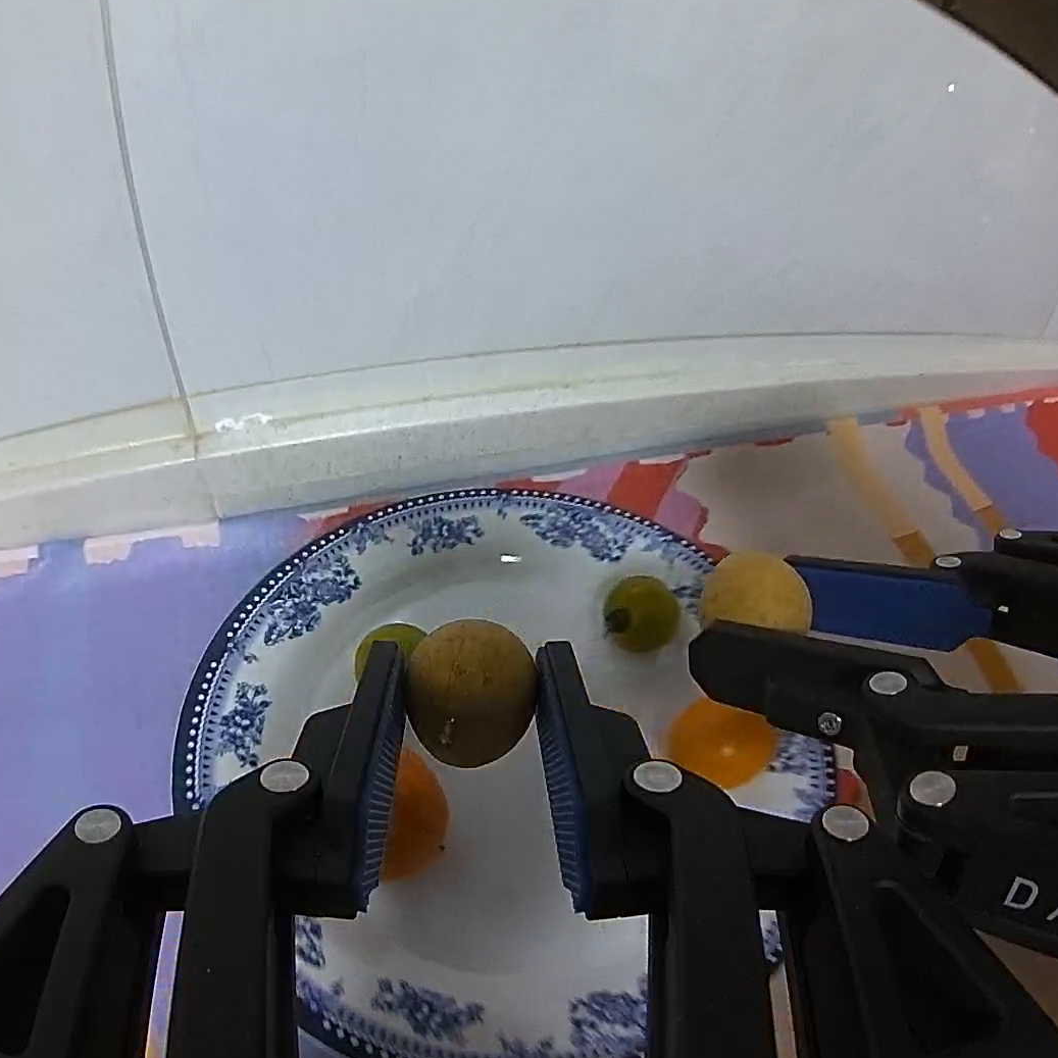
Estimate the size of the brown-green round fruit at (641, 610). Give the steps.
Actual size ≈ 2.7 cm
Edge pixels: (641, 575), (641, 652)
Size in the image = 652 - 575 = 77 px
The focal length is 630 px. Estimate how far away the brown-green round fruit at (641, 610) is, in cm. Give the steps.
Depth = focal length * actual size / size in the image = 630 * 2.7 / 77 = 22.1 cm
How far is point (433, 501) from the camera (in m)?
0.25
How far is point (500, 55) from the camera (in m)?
0.16
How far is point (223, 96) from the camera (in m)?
0.15
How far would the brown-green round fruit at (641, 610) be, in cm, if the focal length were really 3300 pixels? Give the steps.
Depth = focal length * actual size / size in the image = 3300 * 2.7 / 77 = 115.7 cm
